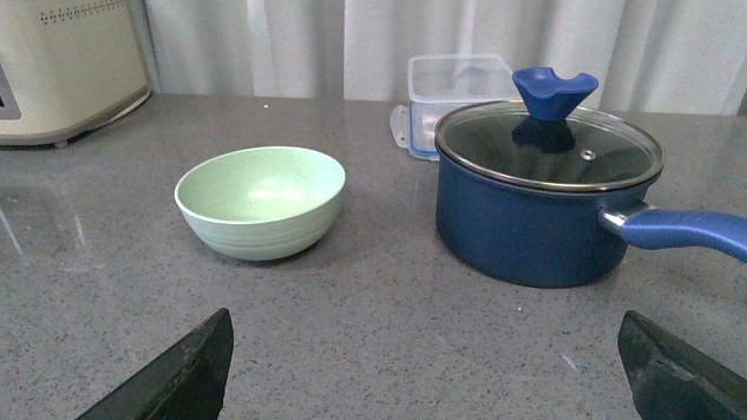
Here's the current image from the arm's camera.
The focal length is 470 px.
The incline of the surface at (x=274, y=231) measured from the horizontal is 78°.
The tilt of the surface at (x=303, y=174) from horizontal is 71°.
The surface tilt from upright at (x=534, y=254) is 5°.
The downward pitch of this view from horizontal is 30°.
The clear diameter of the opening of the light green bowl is 12.6 cm.
